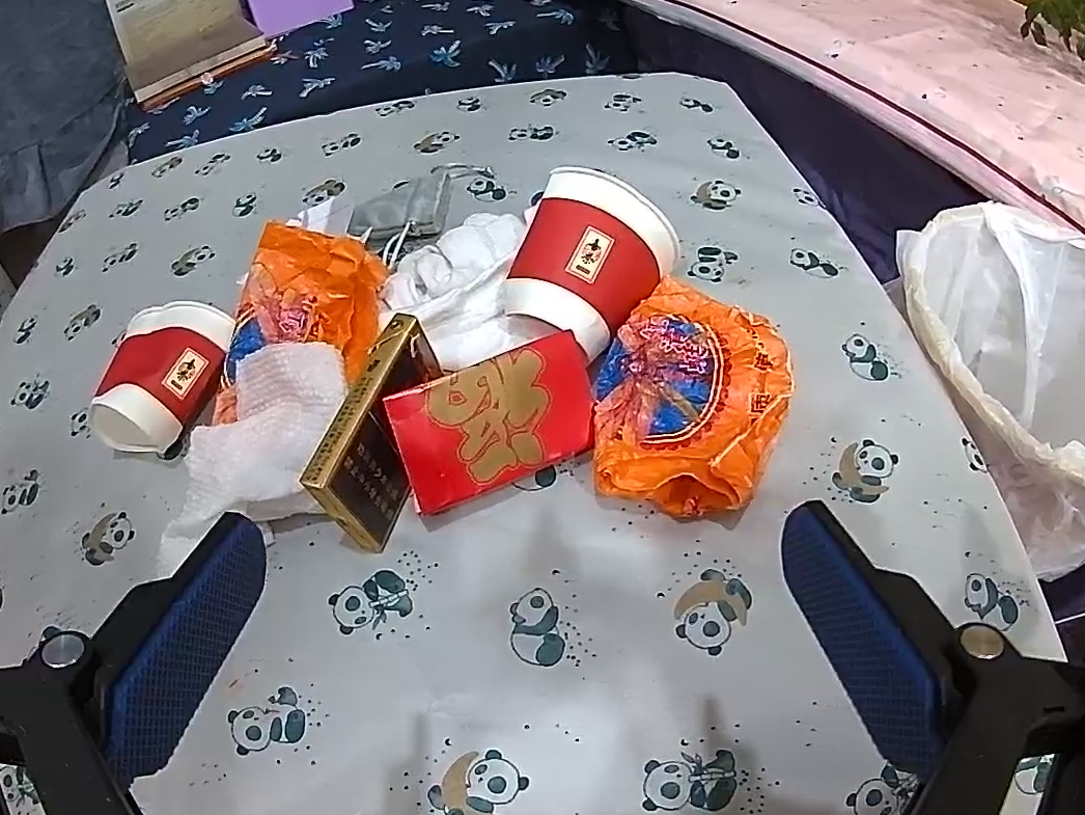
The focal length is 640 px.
- If the small red cup @ (162, 374) were pushed straight away from the red packet @ (496, 420), which way would it move from the camera's view, right or left?
- Left
- To make the white tissue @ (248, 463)'s bounding box enclose the red packet @ (496, 420) as well, do you extend it on the left or right side?
- Right
- Would pulling the larger red cup @ (600, 247) toward the white tissue mean dragging it to the right in the image?
- No
- If a flashlight at the larger red cup @ (600, 247) were aimed straight at the small red cup @ (162, 374), which way across the photo would its beam point, right or left?
- Left
